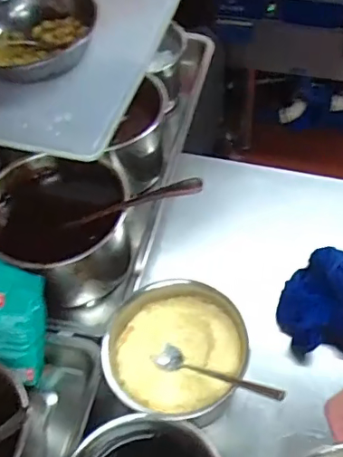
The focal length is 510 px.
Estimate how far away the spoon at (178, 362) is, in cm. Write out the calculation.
Edge pixels: (155, 356), (285, 392)
True size across the line of sight ~ 14.5 cm
Size in pixels = sqrt((285 - 155)**2 + (392 - 356)**2) = 135 px
Depth = focal length * true size / size in pixels = 510 * 14.5 / 135 = 54.8 cm
